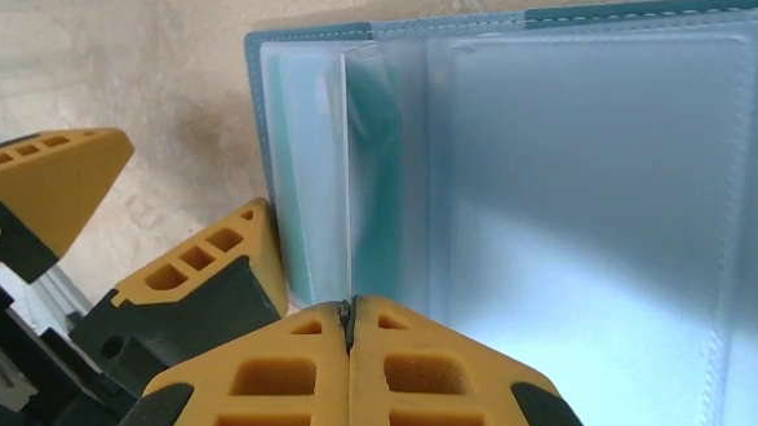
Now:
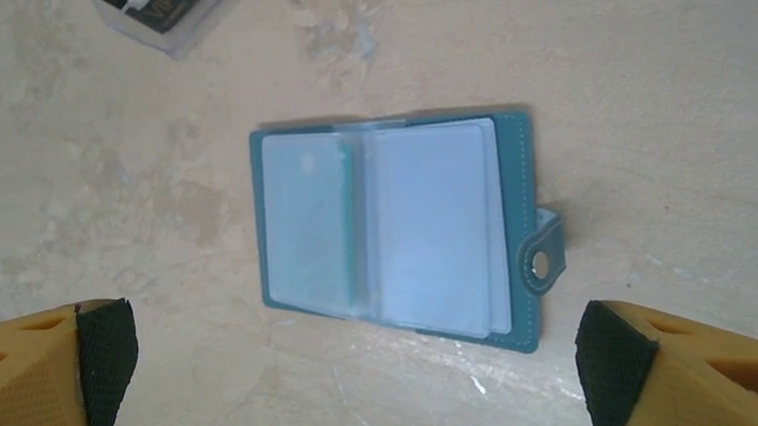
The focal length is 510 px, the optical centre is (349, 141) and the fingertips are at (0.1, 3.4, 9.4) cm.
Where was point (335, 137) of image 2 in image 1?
[373, 51]
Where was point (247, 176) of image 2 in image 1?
[247, 99]
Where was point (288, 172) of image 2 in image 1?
[298, 109]
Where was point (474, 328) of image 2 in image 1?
out of view
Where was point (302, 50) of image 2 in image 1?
out of view
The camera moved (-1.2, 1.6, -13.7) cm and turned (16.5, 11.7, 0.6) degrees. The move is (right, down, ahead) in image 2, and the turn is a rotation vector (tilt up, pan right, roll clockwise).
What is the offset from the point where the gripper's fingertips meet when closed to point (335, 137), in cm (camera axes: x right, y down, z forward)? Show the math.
Same point in image 1: (373, 51)
Lens distortion: small
Corrected for the turn = (373, 51) rotated by (-16.5, -11.7, -0.6) degrees = (268, 200)
Parallax in x = 268 - 335 = -67 px
Pixels from centre = 268 - 349 = -81 px
Depth = (focal length × move right - pixels from centre × move ahead) / parallax = (510 × (-1.2) - (-81) × (-13.7)) / (-67) = (-612 - 1109.7) / (-67) = -1721.7 / (-67) = 25.7 cm
Right of the camera = (x - centre x) × depth / focal length = (335 - 349) × 25.7 / 510 = -0.7 cm
Down from the camera = (y - centre y) × depth / focal length = (137 - 141) × 25.7 / 510 = -0.2 cm
From the fingertips = (right, down, depth) - fingertips = (-0.7, -0.2, 25.7) - (0.1, 3.4, 9.4) = (-0.8, -3.6, 16.3) cm
Between the fingers? no
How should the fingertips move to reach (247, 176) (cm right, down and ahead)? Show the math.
Same point in image 1: (247, 99)
Lens distortion: small
Corrected for the turn = (247, 99) rotated by (-16.5, -11.7, -0.6) degrees = (129, 252)
Parallax in x = 129 - 247 = -118 px
Pixels from centre = 129 - 349 = -220 px
Depth = (focal length × move right - pixels from centre × move ahead) / parallax = (510 × (-1.2) - (-220) × (-13.7)) / (-118) = (-612 - 3014) / (-118) = -3626 / (-118) = 30.7 cm
Right of the camera = (x - centre x) × depth / focal length = (247 - 349) × 30.7 / 510 = -6.1 cm
Down from the camera = (y - centre y) × depth / focal length = (176 - 141) × 30.7 / 510 = 2.1 cm
From the fingertips = (right, down, depth) - fingertips = (-6.1, 2.1, 30.7) - (0.1, 3.4, 9.4) = (-6.2, -1.3, 21.3) cm
Between the fingers? no
